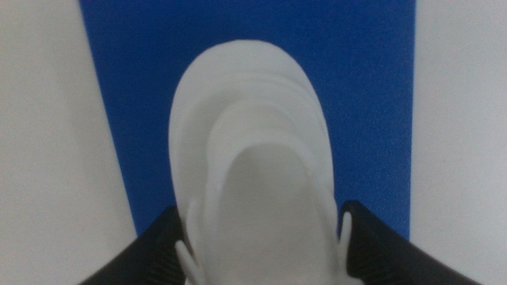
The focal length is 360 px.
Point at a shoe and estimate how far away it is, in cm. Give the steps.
Position in the image: (250, 149)
Edge pixels: (174, 190), (330, 154)
Size in the image = √((330 - 174)² + (190 - 154)²) = 160 px
Real size ≈ 6.3 cm
Depth = focal length × real size / size in the image = 360 × 6.3 / 160 = 14.2 cm
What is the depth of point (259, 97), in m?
0.14
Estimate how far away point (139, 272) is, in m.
0.08
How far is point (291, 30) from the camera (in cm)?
12.5
